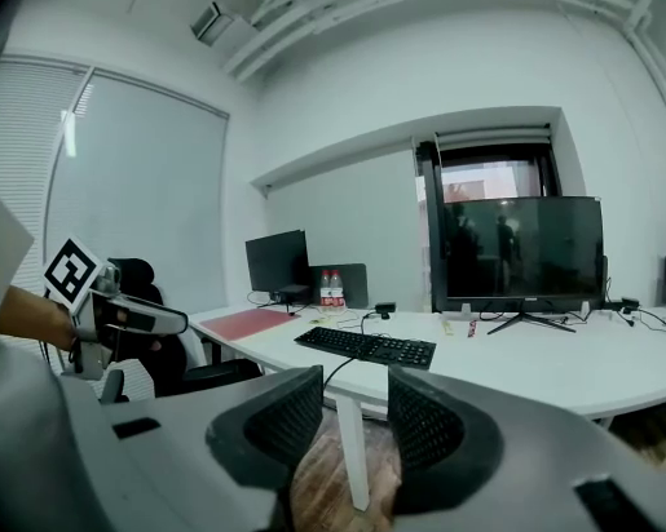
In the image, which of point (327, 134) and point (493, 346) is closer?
point (493, 346)

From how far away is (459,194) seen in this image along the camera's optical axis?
1.003m

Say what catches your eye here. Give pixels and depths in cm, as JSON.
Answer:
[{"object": "keyboard", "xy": [365, 345], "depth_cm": 53.0}]

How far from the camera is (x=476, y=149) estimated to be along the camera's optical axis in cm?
86.0

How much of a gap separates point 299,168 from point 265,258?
2.397 feet

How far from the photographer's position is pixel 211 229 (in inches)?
52.38

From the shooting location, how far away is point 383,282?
44.47 inches

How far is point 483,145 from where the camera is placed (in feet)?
2.682

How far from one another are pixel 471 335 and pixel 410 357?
265mm

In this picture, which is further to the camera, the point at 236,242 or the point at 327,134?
the point at 236,242

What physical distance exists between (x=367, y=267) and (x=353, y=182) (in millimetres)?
559

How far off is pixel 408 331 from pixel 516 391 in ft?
1.371

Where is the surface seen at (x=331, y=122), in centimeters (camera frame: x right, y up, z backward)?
(-3.0, 93.4, -110.8)

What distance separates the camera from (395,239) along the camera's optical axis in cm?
107.9

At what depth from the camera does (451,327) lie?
2.001ft

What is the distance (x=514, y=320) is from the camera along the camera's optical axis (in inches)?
20.49

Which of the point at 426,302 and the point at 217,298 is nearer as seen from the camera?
the point at 426,302

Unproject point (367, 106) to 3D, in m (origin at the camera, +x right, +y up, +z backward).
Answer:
(0.183, 0.960, -0.969)
